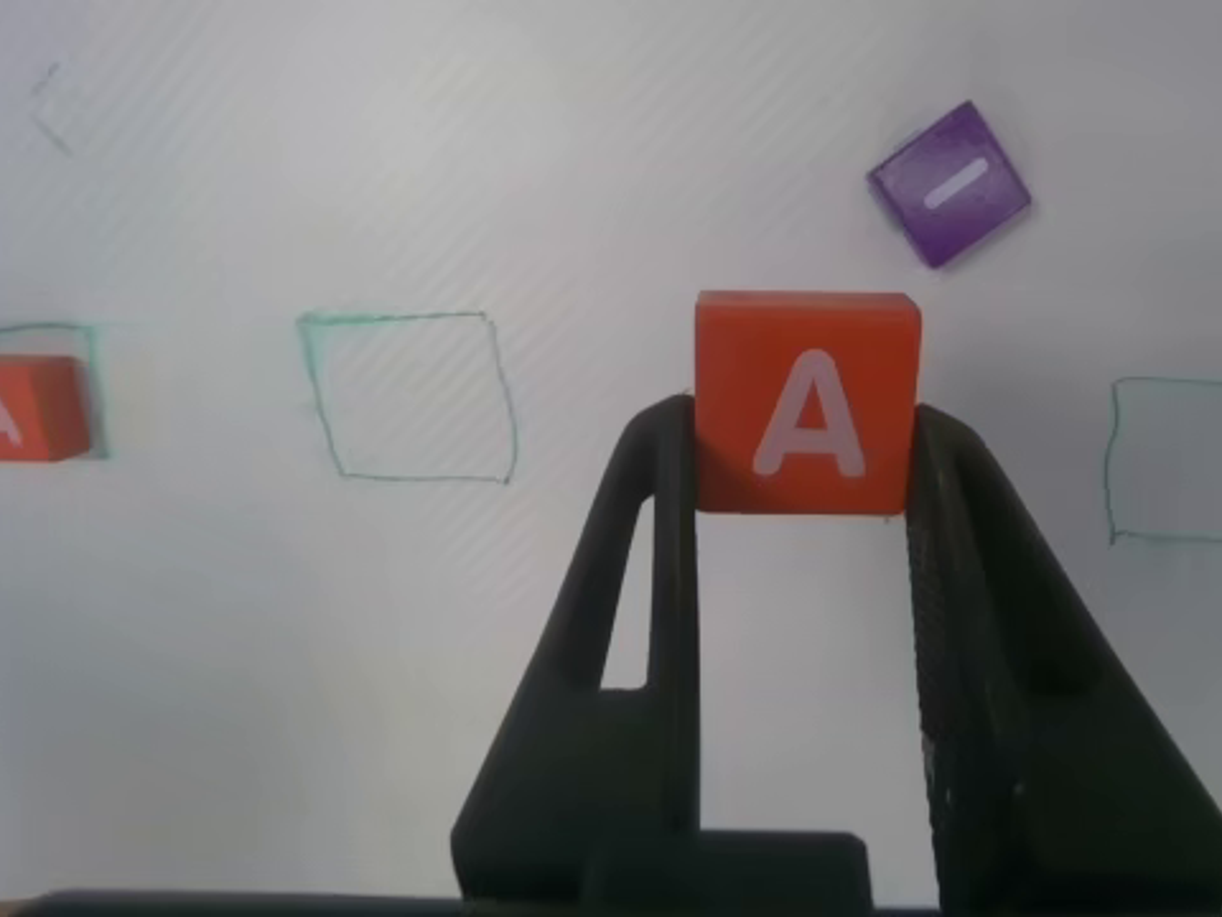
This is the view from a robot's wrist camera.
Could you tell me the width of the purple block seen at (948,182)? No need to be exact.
3 cm

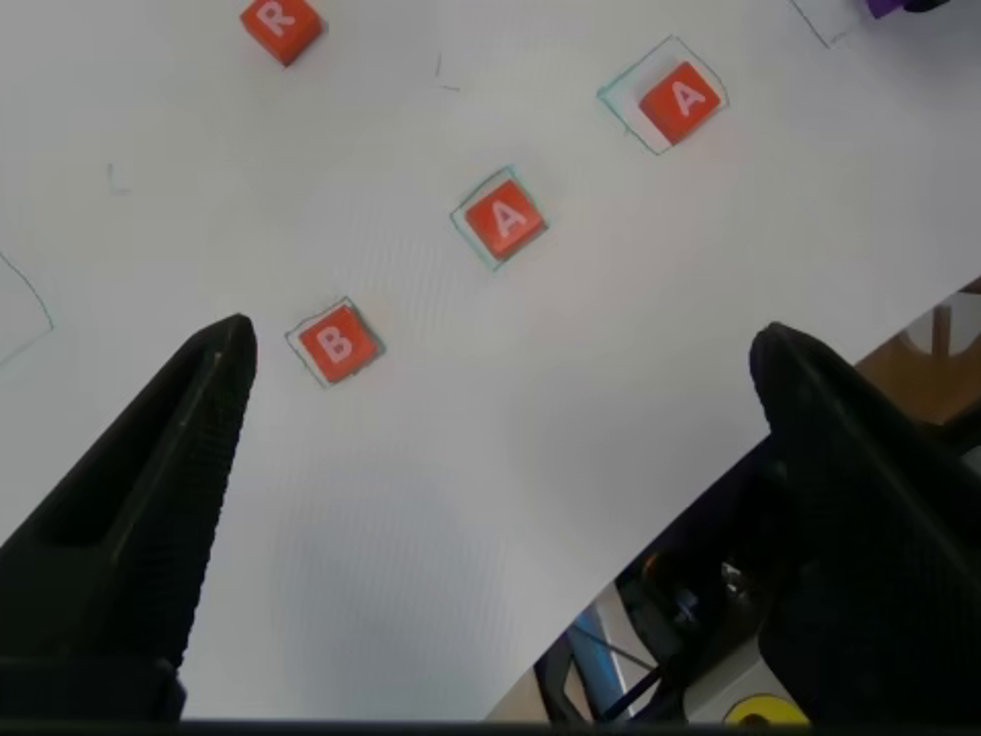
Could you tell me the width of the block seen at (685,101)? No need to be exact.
3 cm

